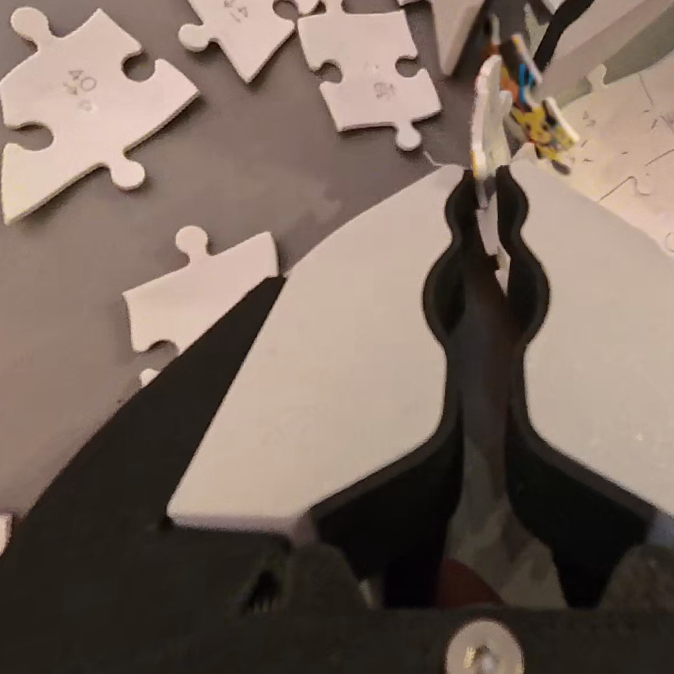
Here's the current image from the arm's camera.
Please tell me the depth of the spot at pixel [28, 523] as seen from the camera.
7.6 cm
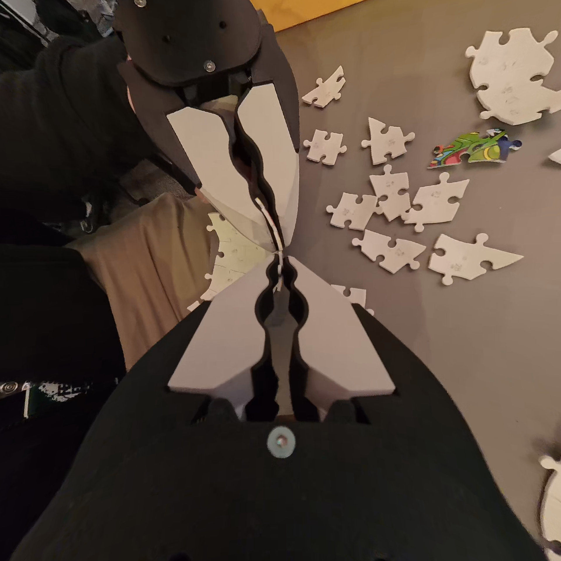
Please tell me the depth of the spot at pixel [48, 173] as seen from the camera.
21.7 cm
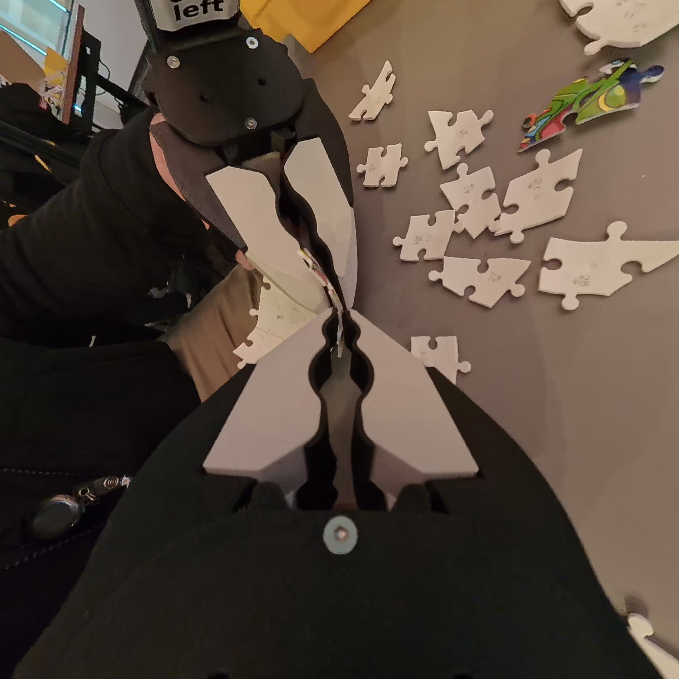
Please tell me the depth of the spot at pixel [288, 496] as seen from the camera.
7.7 cm
